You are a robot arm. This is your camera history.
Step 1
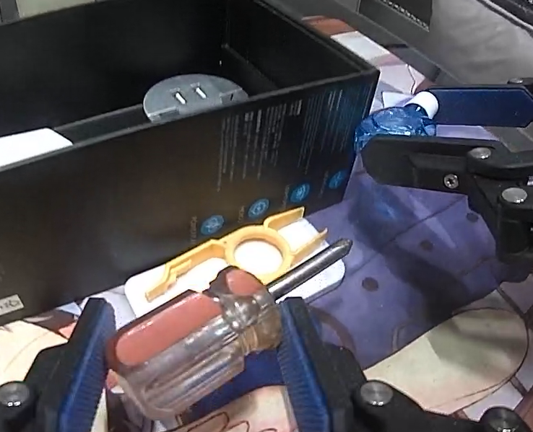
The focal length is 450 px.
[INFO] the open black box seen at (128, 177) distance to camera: 0.13 metres
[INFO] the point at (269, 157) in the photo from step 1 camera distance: 0.17 metres
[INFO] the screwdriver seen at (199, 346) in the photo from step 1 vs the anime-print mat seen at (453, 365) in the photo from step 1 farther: The anime-print mat
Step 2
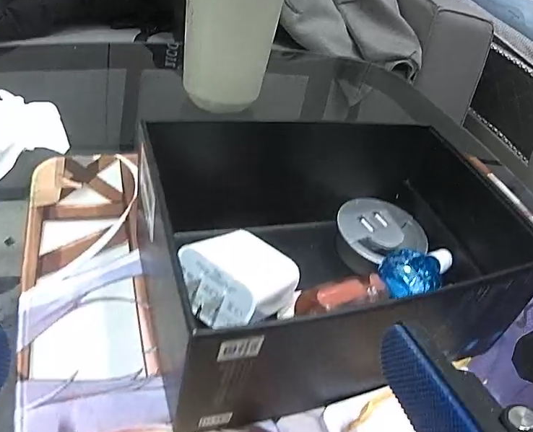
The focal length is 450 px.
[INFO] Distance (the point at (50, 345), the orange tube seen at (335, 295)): 0.13 metres
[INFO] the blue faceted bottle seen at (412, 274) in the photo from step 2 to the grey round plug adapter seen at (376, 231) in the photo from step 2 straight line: 0.04 metres
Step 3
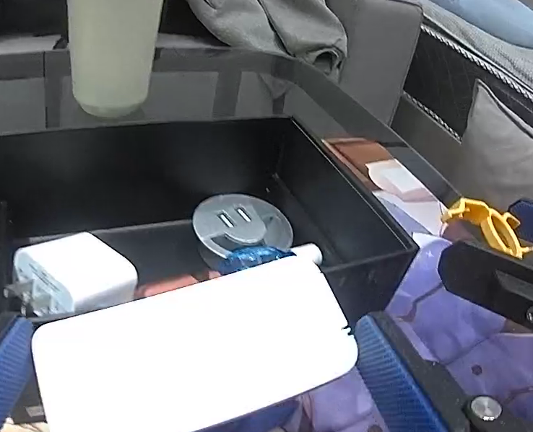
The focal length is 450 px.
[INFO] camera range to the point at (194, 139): 0.24 metres
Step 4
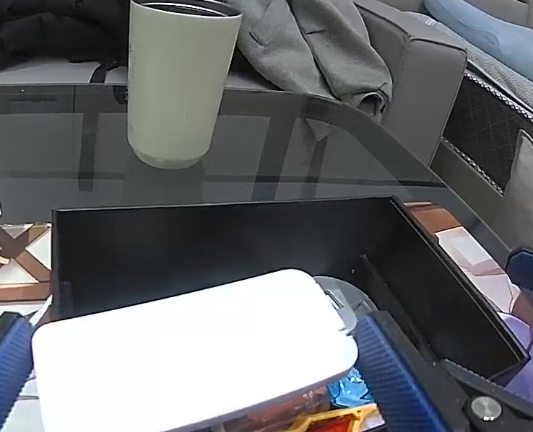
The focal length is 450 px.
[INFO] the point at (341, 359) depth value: 0.12 metres
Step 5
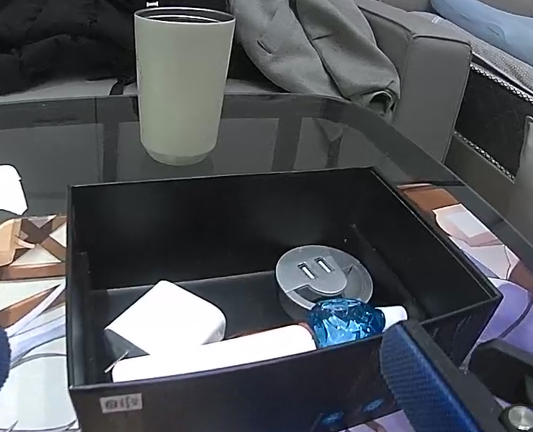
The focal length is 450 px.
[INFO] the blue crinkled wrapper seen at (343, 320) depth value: 0.21 metres
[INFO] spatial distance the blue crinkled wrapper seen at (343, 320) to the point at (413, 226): 0.06 metres
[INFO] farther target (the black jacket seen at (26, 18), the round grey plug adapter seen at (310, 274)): The black jacket
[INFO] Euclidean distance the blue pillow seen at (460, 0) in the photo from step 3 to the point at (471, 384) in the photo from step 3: 1.19 metres
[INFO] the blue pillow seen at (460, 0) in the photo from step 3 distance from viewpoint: 1.08 metres
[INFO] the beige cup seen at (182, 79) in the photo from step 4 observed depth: 0.31 metres
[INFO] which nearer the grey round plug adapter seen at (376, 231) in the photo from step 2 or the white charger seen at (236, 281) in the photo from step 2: The white charger
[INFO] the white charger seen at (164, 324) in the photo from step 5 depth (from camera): 0.19 metres
